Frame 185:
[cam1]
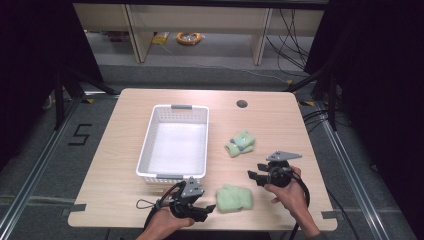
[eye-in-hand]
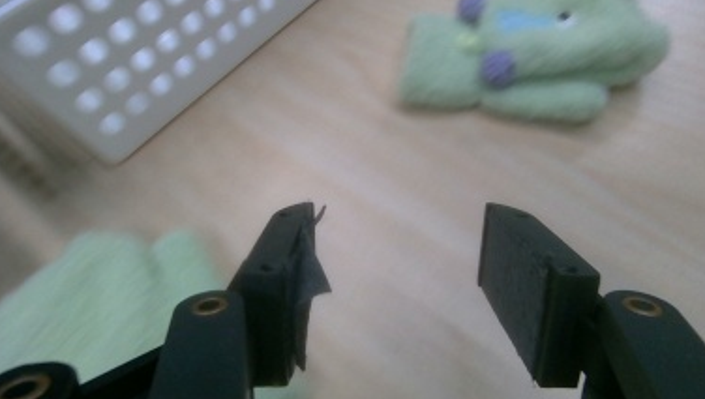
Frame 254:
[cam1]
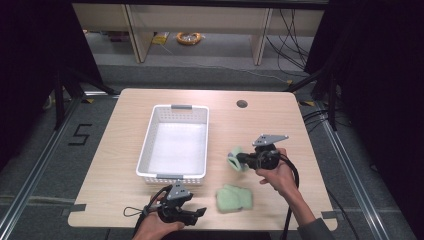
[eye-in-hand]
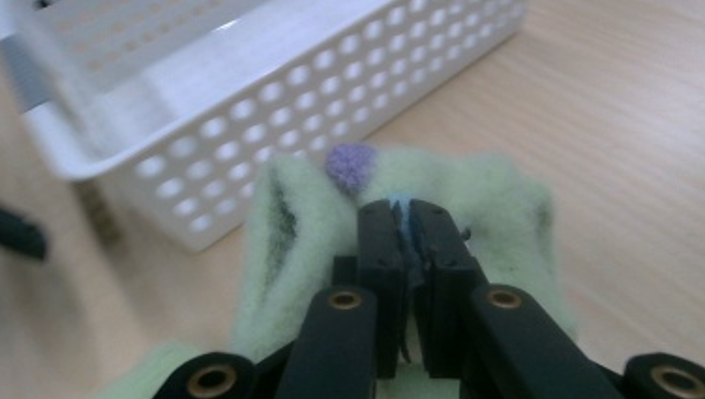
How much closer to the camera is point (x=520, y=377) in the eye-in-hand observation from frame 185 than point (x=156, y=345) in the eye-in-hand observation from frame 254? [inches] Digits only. 2.6
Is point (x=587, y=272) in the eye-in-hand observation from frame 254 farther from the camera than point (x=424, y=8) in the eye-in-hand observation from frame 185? no
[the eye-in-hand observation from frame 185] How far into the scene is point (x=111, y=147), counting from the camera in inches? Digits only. 7.9
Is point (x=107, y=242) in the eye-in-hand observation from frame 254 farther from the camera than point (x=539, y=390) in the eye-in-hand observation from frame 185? yes
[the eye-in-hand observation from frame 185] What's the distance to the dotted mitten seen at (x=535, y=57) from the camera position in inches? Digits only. 7.0
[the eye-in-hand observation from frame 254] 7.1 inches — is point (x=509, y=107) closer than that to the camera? no
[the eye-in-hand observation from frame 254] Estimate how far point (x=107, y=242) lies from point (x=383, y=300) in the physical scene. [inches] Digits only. 8.7
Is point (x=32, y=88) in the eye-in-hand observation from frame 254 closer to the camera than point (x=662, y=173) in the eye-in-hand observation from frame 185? no
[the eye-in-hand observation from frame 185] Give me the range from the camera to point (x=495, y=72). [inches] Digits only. 7.1
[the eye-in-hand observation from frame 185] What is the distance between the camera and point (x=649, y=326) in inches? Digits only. 2.3
